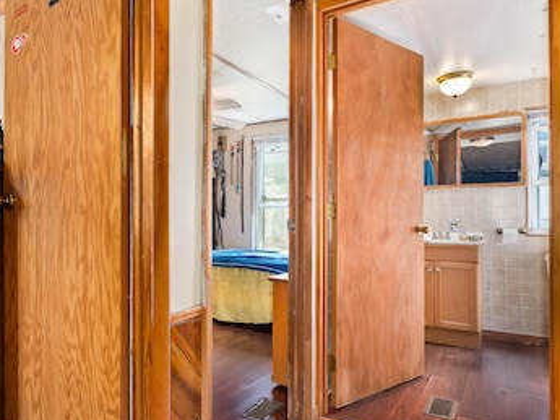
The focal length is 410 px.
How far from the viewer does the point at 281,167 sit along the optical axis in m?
5.94

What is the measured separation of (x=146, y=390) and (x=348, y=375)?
1.57 m

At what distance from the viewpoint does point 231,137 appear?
612cm

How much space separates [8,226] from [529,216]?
4155 millimetres

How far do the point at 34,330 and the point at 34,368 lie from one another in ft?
0.47

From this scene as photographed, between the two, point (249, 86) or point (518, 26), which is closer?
point (518, 26)

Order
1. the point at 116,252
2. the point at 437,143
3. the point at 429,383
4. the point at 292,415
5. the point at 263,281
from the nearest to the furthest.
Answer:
1. the point at 116,252
2. the point at 292,415
3. the point at 429,383
4. the point at 263,281
5. the point at 437,143

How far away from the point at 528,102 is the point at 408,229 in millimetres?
2207

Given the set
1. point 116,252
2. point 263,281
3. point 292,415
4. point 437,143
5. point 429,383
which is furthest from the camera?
point 437,143

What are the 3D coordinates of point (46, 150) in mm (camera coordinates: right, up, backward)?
(-826, 213, -1318)

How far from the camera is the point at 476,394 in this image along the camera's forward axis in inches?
111

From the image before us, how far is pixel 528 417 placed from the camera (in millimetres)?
2561

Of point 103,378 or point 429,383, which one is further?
point 429,383

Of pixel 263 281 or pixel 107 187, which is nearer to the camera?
pixel 107 187

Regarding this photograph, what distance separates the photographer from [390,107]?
2767mm

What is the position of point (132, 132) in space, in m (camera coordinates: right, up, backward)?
(-0.43, 0.22, -1.12)

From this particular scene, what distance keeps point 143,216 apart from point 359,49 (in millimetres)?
1901

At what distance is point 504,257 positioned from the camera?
13.7 feet

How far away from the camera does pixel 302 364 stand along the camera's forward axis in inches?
86.1

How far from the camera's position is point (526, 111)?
13.9 ft

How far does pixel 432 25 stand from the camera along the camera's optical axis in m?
3.03

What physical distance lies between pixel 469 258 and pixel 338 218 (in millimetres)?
1875

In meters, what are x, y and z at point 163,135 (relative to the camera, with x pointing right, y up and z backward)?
(-0.35, 0.22, -1.18)
